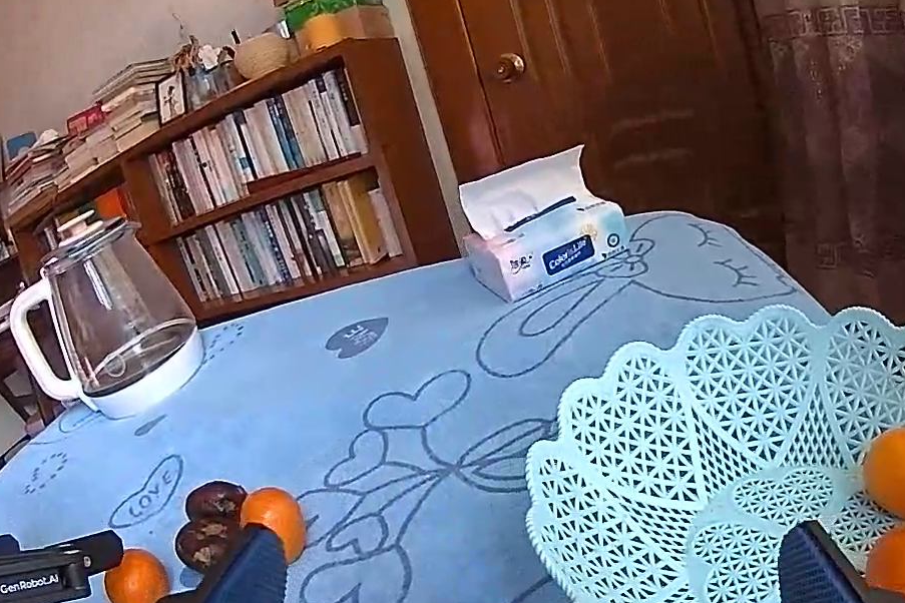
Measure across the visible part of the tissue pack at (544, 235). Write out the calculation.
Physical size ~ 11.1 cm
Edge pixels: (514, 166), (563, 278)
Size in pixels = sqrt((563 - 514)**2 + (278 - 166)**2) = 122 px
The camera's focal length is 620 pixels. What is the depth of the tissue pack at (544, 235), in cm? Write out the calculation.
Distance = focal length * physical size / size in pixels = 620 * 11.1 / 122 = 56.4 cm
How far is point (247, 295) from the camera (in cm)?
158.5
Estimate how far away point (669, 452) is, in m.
0.275
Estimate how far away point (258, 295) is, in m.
1.565
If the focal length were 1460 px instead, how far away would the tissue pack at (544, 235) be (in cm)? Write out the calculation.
Distance = focal length * physical size / size in pixels = 1460 * 11.1 / 122 = 132.8 cm
